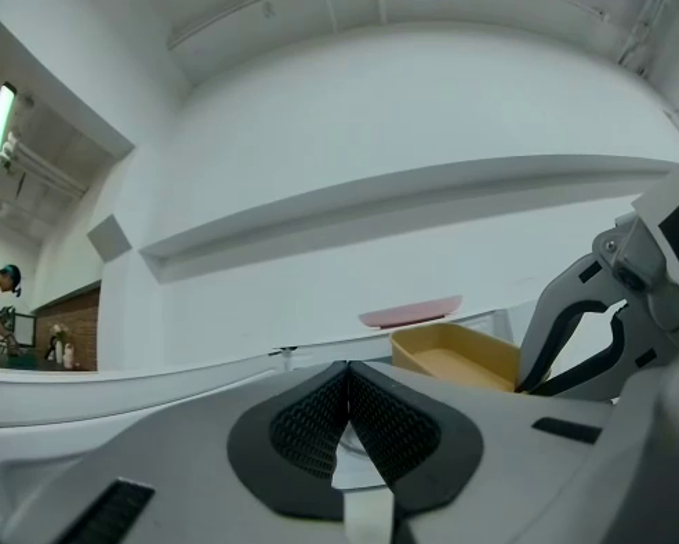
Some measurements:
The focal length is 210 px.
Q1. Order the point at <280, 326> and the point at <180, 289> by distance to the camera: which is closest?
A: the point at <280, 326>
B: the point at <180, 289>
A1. A

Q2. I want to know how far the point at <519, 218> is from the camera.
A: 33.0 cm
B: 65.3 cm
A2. B

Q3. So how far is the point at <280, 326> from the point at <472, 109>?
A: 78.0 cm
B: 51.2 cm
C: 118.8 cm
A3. C

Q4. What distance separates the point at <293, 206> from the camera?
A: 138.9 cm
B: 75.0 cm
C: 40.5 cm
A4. B

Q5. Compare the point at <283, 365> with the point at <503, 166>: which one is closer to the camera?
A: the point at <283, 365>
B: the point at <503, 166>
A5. A

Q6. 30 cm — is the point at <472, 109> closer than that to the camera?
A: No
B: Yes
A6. A

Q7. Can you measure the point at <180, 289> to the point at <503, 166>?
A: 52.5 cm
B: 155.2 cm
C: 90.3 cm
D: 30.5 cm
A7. B

